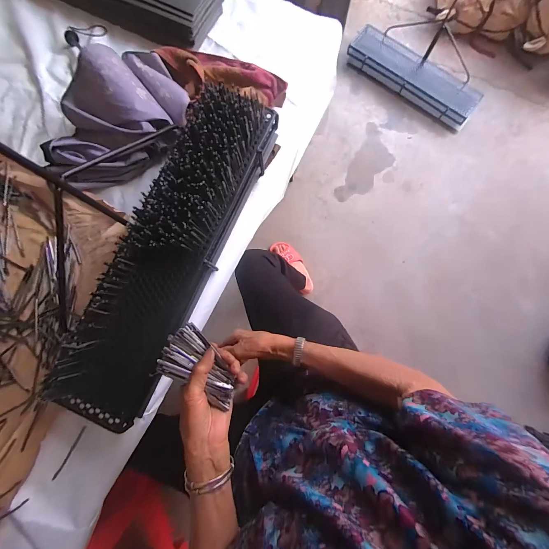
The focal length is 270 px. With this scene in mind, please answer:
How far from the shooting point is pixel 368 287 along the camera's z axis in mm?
1129

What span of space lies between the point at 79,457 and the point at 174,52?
31.56 inches

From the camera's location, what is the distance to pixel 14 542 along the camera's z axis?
0.461 metres

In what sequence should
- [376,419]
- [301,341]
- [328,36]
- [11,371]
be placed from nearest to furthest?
[376,419] < [301,341] < [11,371] < [328,36]

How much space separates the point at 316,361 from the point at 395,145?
45.35 inches

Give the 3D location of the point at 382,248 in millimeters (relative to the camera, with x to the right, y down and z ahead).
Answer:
(459, -109, 1134)

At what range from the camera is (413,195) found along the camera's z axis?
1160 mm

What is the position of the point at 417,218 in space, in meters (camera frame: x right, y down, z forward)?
(0.606, -0.237, 1.139)

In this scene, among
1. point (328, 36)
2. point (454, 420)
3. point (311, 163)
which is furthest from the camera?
point (311, 163)

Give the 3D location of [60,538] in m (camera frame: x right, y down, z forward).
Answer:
(-0.378, 0.466, 0.474)

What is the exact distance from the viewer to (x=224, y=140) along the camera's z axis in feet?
1.457

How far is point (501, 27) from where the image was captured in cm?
117.0

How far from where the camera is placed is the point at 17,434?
0.497 meters

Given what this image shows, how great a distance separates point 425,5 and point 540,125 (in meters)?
0.764

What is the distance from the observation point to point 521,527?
6.36 inches

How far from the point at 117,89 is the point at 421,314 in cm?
120.7

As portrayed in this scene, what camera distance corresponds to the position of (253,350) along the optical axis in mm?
481

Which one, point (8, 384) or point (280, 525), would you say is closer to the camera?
point (280, 525)

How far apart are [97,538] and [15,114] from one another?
3.459ft

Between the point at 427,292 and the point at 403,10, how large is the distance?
1344 mm

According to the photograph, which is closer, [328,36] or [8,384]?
[8,384]

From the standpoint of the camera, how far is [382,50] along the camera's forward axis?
1.200m

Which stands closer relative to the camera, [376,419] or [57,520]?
[376,419]
